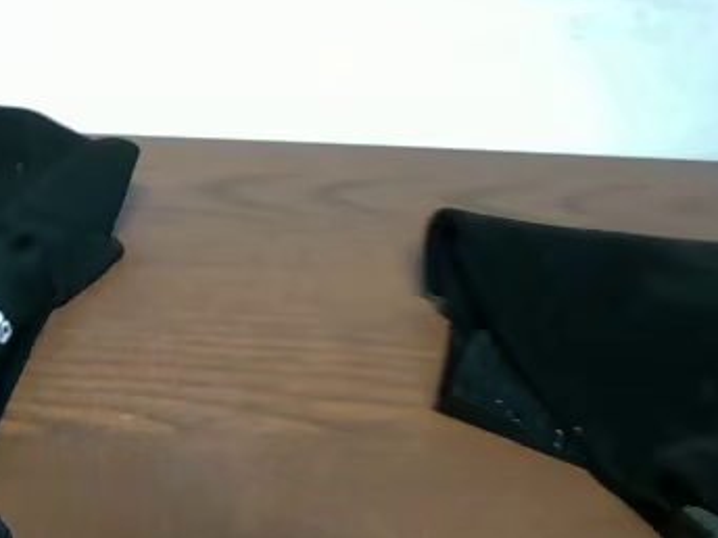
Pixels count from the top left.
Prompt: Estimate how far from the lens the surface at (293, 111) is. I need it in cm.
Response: About 61 cm.

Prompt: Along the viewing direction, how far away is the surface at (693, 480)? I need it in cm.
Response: About 31 cm.

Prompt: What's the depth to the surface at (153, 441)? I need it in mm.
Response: About 309 mm.

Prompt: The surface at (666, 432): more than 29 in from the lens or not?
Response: No.

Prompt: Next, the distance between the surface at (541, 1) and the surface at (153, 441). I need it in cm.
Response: About 49 cm.

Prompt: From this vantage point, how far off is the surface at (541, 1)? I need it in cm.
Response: About 59 cm.

